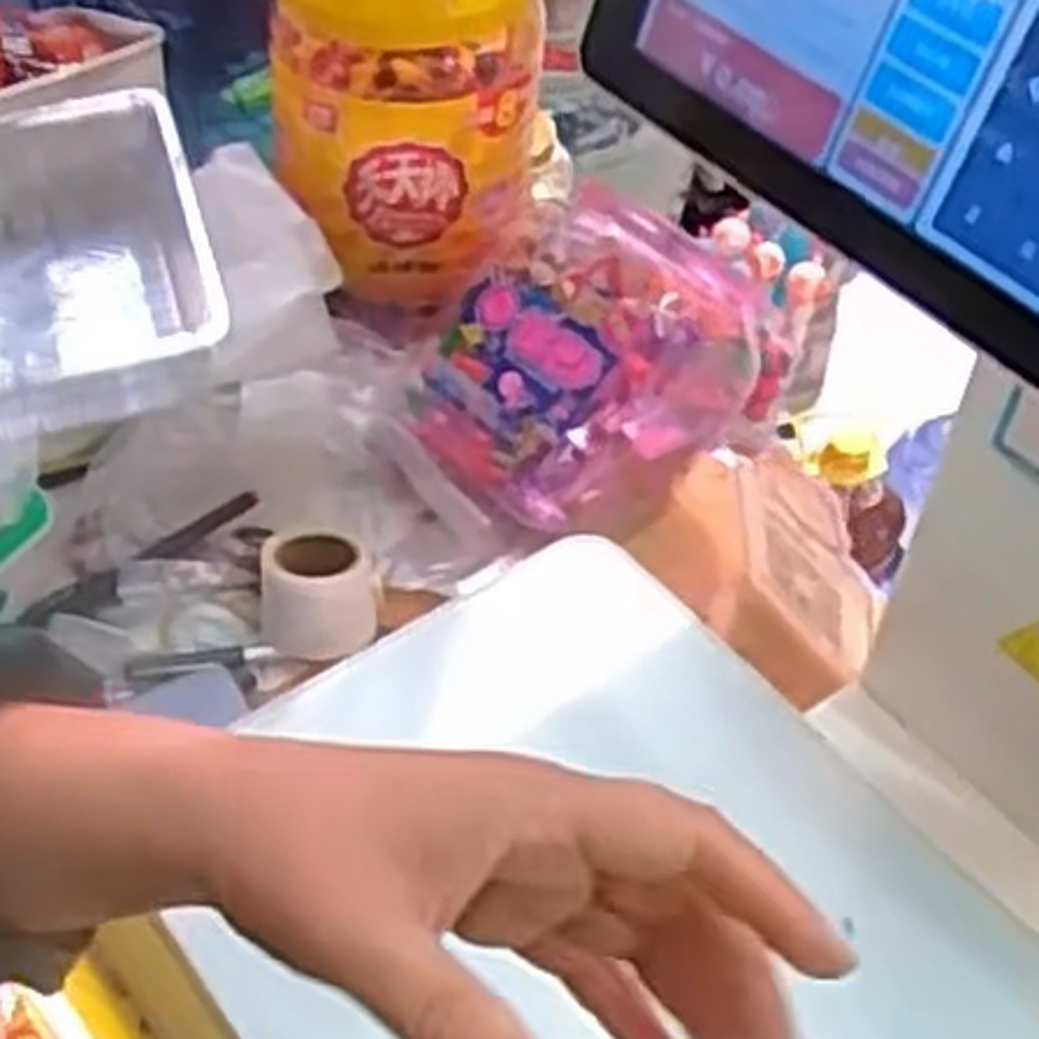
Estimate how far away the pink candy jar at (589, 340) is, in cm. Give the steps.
Edge pixels: (460, 487), (722, 254)
True size: about 18.4 cm
Size in the image = sqrt((722 - 460)^2 + (487 - 254)^2) = 351 px
Focal length: about 1570 px
Distance = focal length * true size / size in the image = 1570 * 18.4 / 351 = 82.3 cm
